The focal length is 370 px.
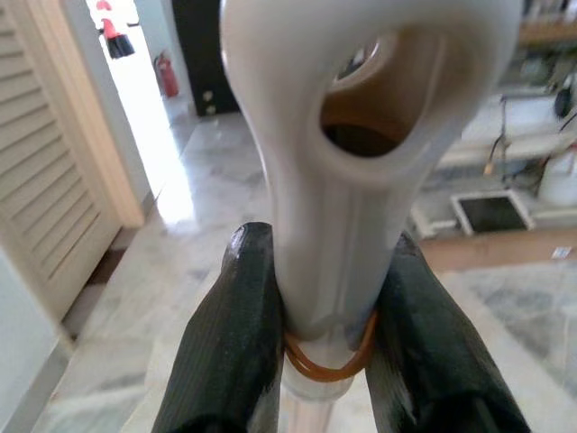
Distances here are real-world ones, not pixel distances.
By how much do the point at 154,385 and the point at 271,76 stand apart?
1.131m

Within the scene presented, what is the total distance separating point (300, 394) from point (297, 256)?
0.158 ft

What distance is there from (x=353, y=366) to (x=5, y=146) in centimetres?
136.7

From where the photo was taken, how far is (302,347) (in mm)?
75

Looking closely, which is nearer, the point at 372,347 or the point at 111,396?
the point at 372,347

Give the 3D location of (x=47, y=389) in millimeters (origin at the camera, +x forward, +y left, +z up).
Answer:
(993, 667, -473)

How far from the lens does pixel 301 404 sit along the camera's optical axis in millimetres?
100

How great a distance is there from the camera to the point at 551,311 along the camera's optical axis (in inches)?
42.56

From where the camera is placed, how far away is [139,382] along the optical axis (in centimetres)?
101.2

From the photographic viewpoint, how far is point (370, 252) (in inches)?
2.38

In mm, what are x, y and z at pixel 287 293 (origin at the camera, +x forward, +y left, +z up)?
(69, 1, -15)

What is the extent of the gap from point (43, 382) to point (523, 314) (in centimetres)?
136.5

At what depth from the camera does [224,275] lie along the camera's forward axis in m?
0.072

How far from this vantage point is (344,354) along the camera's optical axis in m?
0.075

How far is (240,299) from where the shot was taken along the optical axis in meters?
0.062

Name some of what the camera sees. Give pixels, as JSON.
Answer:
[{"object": "broom handle", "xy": [352, 179]}]

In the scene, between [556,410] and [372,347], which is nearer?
[372,347]
